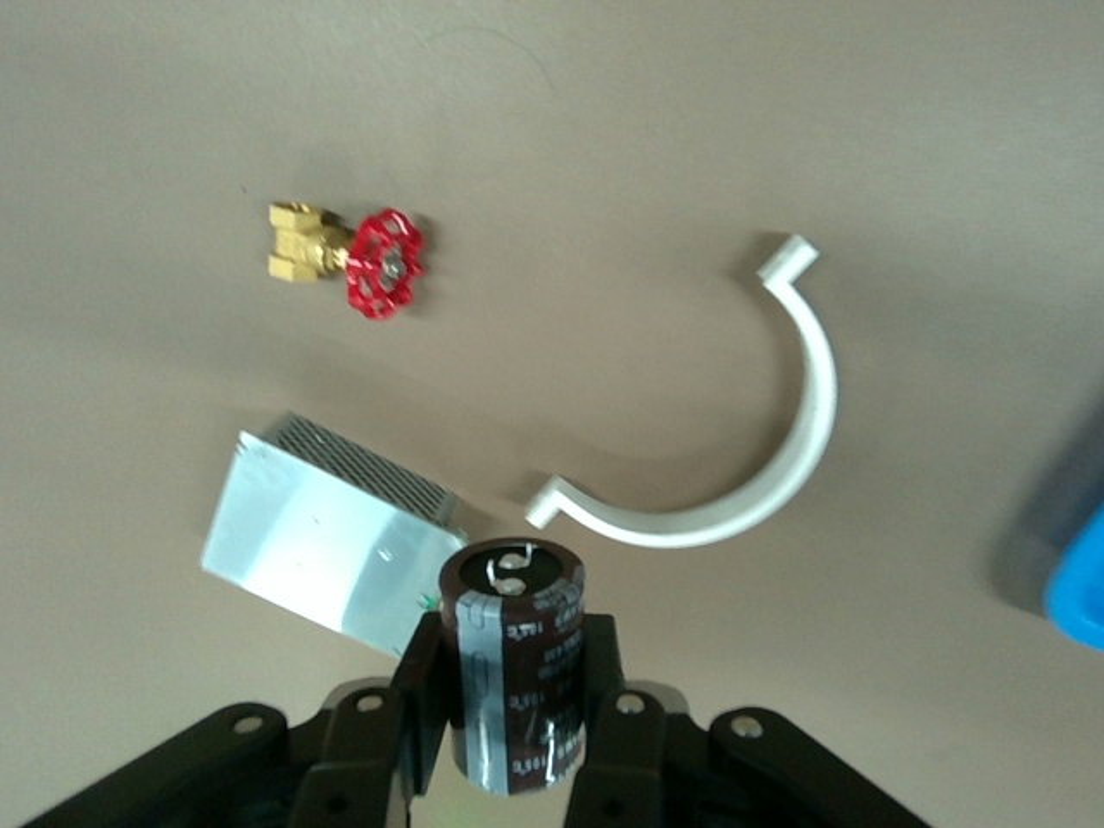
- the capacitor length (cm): 5.2
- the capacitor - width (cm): 2.5
